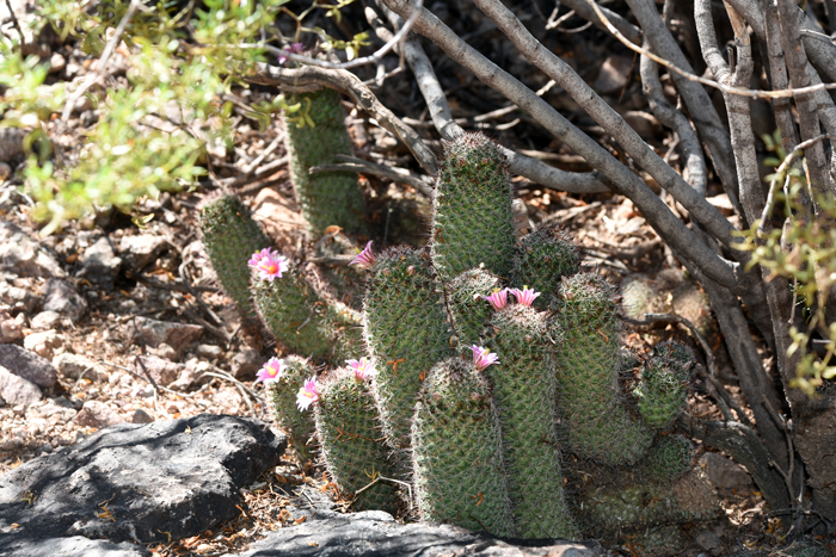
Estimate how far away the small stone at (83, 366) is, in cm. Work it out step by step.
Opposite edges: (52, 362), (108, 374)
True size ~ 26.6 cm
Apparent size = sqrt((108 - 52)**2 + (374 - 362)**2) = 57 px
Focal length ~ 730 px
Distance from the camera = focal length * true size / apparent size = 730 * 26.6 / 57 = 340.7 cm
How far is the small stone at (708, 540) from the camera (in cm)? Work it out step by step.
Opposite edges: (698, 531), (720, 552)
True size ~ 12.3 cm
Apparent size = sqrt((720 - 698)**2 + (552 - 531)**2) = 30 px
Distance from the camera = focal length * true size / apparent size = 730 * 12.3 / 30 = 299.3 cm
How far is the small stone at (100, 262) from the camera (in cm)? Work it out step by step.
Opposite edges: (107, 237), (88, 280)
True size ~ 25.3 cm
Apparent size = sqrt((107 - 88)**2 + (280 - 237)**2) = 47 px
Distance from the camera = focal length * true size / apparent size = 730 * 25.3 / 47 = 393.0 cm
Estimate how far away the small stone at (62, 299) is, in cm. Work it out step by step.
Opposite edges: (44, 291), (87, 307)
True size ~ 22.9 cm
Apparent size = sqrt((87 - 44)**2 + (307 - 291)**2) = 46 px
Distance from the camera = focal length * true size / apparent size = 730 * 22.9 / 46 = 363.4 cm
